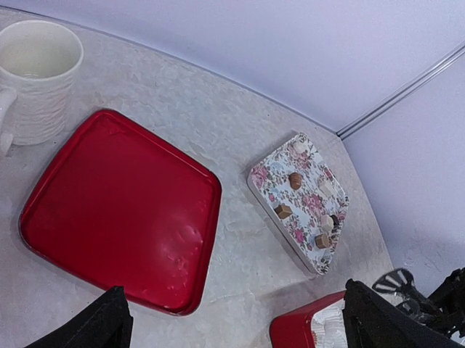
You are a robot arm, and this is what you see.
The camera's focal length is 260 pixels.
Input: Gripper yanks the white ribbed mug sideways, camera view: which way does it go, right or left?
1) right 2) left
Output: 1
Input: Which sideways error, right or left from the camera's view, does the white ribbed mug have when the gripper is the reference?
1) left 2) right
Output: 1
